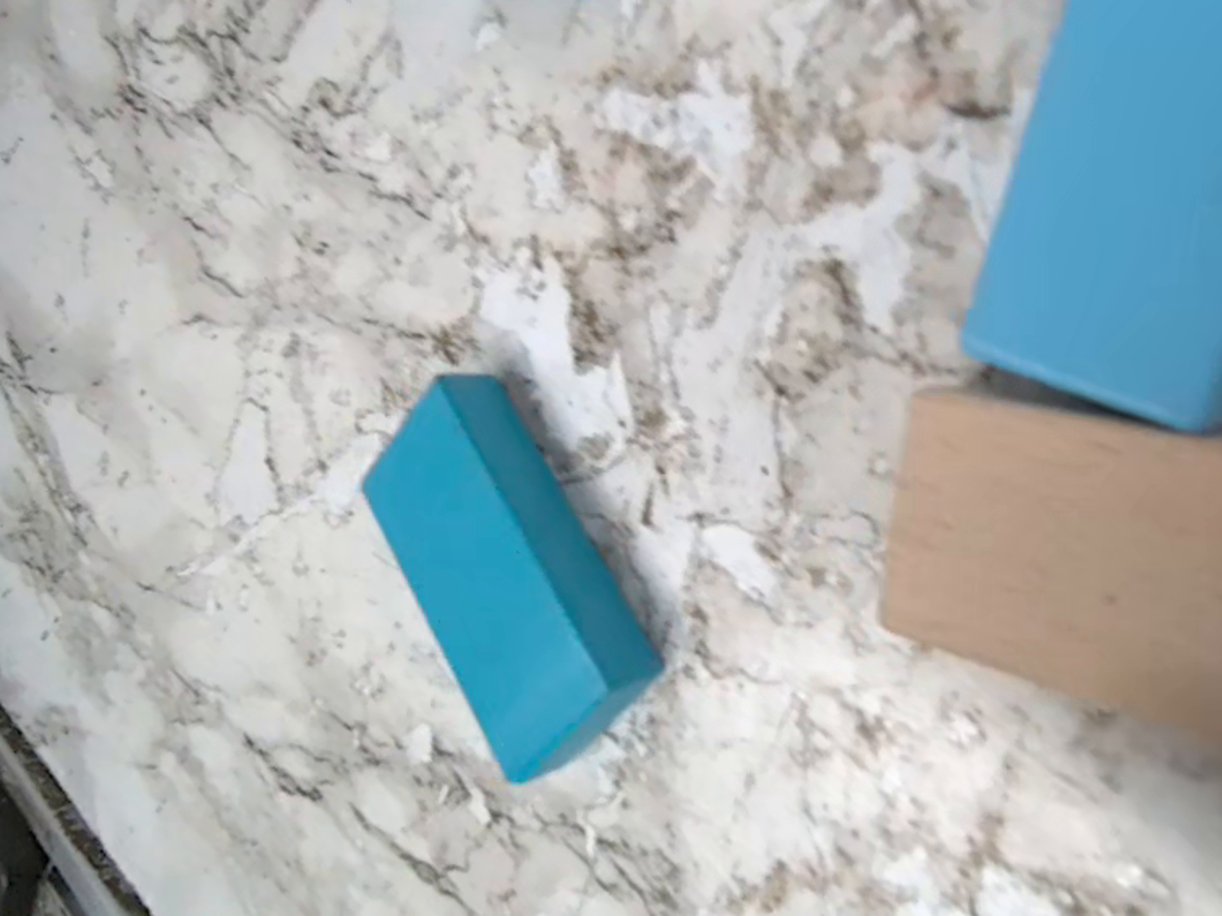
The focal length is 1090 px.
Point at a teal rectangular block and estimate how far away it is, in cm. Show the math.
Pixel: (518, 596)
Endpoints: (409, 417), (594, 736)
Size in pixels = sqrt((594 - 409)^2 + (736 - 417)^2) = 369 px
Actual size ≈ 6.0 cm
Depth = focal length * actual size / size in pixels = 1090 * 6.0 / 369 = 17.7 cm
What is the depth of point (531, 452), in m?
0.19
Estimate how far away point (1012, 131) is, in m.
0.14
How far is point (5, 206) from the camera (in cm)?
32.3
